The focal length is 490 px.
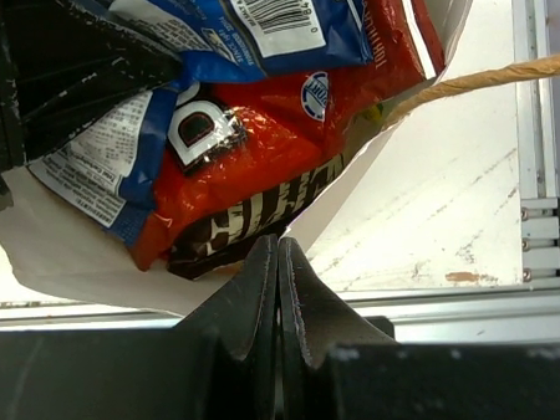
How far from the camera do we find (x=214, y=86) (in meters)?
0.208

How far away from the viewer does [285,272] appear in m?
0.111

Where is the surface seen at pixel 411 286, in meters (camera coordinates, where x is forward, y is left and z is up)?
(0.460, -0.122, -0.071)

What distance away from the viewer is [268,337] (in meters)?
0.083

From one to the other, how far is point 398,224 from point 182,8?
338 mm

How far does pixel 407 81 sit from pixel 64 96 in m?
0.116

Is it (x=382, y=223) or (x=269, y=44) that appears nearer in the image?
(x=269, y=44)

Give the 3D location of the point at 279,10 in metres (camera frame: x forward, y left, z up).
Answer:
(0.157, 0.000, 0.065)

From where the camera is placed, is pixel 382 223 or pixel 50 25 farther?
pixel 382 223

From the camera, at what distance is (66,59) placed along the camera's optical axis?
0.503 feet

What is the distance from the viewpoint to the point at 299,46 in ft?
0.542

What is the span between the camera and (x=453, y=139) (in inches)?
17.89

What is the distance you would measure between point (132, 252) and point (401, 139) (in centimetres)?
30.3

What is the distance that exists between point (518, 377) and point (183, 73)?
0.603 feet

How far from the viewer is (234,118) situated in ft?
0.693

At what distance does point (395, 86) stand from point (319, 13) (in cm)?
3.6

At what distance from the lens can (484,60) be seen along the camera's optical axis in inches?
17.84

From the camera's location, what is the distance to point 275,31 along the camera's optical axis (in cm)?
16.3

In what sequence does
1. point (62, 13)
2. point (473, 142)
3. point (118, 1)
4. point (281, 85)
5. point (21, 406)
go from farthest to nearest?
point (473, 142)
point (281, 85)
point (118, 1)
point (62, 13)
point (21, 406)

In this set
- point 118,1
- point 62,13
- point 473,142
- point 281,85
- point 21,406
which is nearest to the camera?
point 21,406

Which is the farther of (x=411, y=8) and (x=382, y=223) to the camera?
(x=382, y=223)

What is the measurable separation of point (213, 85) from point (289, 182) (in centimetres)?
5.6

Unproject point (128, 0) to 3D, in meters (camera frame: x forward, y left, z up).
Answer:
(0.164, 0.052, 0.072)
